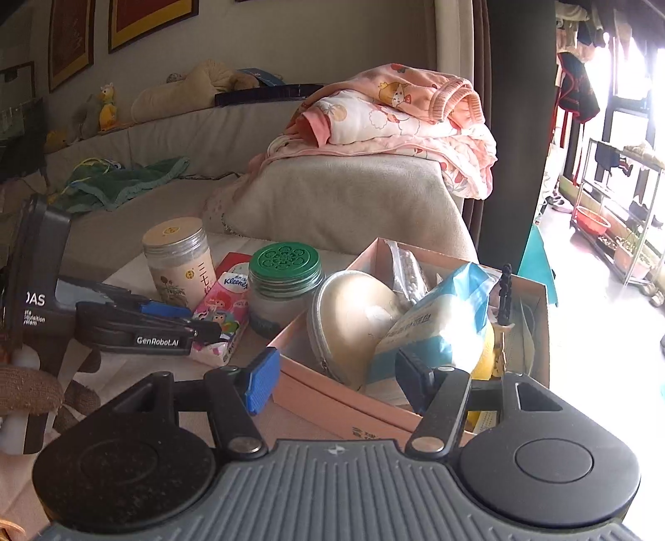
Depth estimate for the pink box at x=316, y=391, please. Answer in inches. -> 7.7 in
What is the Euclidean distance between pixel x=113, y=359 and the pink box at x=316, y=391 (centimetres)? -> 24.0 cm
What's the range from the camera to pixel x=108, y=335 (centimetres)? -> 15.7 cm
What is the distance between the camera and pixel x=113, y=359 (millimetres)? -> 266 mm
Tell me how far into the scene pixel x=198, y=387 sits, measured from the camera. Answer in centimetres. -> 7.8 cm
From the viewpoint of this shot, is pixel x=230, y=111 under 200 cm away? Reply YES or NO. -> YES
